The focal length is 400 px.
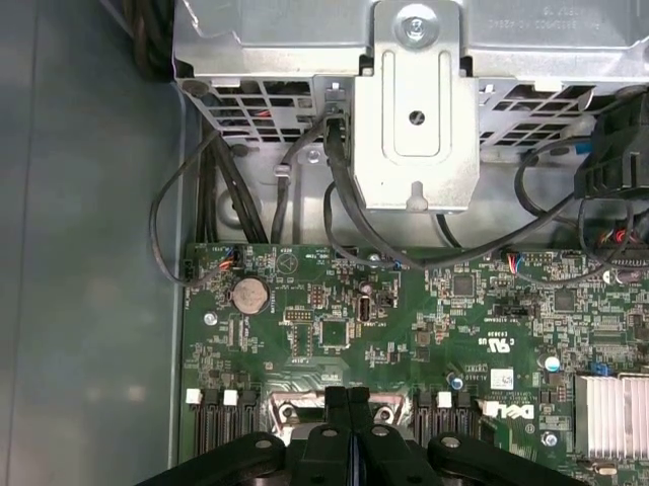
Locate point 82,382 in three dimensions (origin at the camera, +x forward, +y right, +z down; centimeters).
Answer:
(14.4, -8.7, 4.9)

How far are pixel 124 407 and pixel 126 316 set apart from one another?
1.57 inches

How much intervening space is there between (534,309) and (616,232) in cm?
6.2

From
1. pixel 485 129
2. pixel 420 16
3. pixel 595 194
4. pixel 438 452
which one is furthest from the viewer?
pixel 485 129

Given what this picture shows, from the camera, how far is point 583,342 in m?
0.23

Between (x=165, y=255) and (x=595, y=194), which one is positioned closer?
(x=595, y=194)

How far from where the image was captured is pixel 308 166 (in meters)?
0.25

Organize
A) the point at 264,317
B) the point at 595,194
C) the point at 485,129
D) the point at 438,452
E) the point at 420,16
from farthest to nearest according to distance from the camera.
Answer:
the point at 264,317, the point at 485,129, the point at 595,194, the point at 420,16, the point at 438,452

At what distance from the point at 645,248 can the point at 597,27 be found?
13.5 cm

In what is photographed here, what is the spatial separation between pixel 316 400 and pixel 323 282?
0.07 meters

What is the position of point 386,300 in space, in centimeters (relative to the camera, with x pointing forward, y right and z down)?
(22.9, 3.7, 3.0)

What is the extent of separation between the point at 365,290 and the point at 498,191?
10.6 cm

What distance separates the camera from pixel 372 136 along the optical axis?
0.509 feet

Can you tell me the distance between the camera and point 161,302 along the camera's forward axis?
0.21 meters

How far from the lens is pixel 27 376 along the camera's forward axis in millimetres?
117

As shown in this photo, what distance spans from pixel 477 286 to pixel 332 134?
125 millimetres

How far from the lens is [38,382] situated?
0.399ft

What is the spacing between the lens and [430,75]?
0.16m

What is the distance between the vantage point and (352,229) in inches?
9.79

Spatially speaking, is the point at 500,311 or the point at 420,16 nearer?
the point at 420,16

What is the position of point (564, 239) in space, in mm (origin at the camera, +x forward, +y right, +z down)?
(244, 148, -5)

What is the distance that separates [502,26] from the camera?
157 mm
